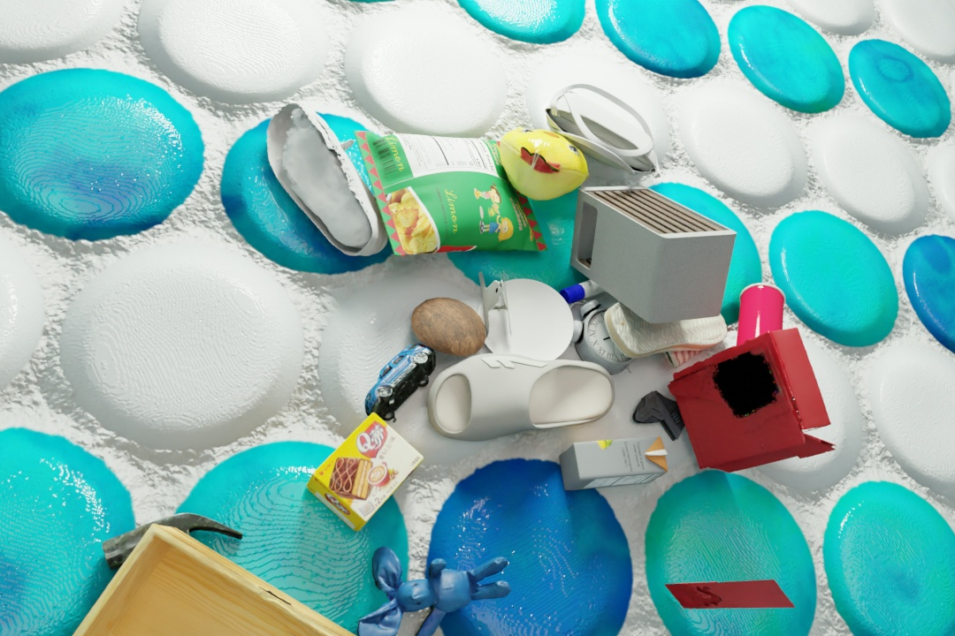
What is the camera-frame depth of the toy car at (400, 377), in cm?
101.4
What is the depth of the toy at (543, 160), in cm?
119.2
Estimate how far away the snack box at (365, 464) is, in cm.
94.7
